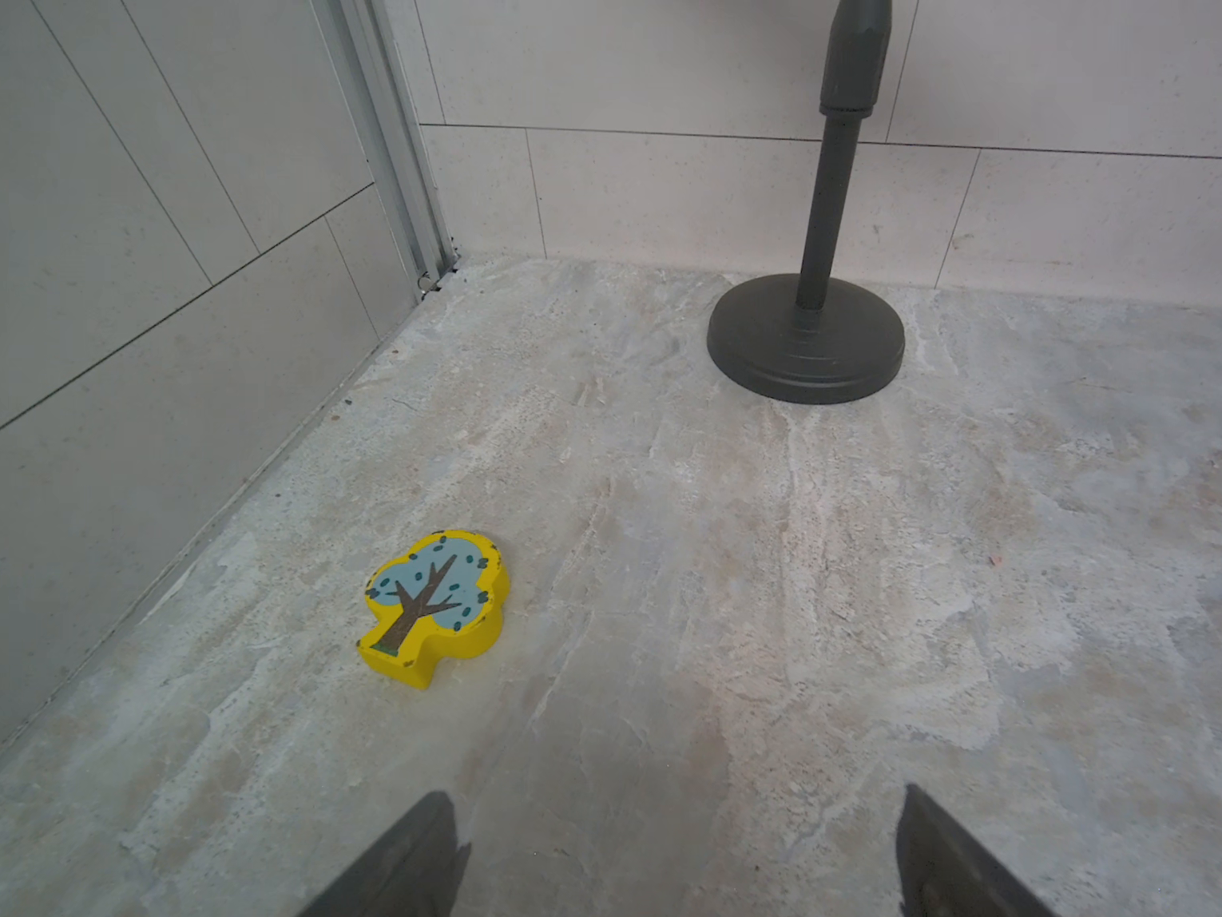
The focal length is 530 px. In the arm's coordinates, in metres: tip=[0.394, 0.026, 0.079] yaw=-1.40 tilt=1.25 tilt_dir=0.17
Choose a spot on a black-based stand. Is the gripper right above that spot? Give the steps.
Black-based stand: at (807, 337)
Where the gripper would land: (679, 897)
Offset right in the picture ≈ 0.073 m
Offset up in the picture ≈ 0.239 m
Picture right, in the arm's axes = (cos(yaw), sin(yaw)) = (cos(-1.40), sin(-1.40)) = (0.170, -0.985)
Picture up, in the arm's axes = (-sin(yaw), cos(yaw)) = (0.985, 0.170)
Move = offset right · picture right + offset up · picture up = 0.073 · (0.170, -0.985) + 0.239 · (0.985, 0.170) = (0.248, -0.031) m
Goal = tip + move = (0.394, 0.026) + (0.248, -0.031) = (0.642, -0.005) m
Distance to move = √(0.248² + (-0.031)²) = 0.250 m
Lined up (within 0.02 m)? 0.250 ≥ 0.02, so no
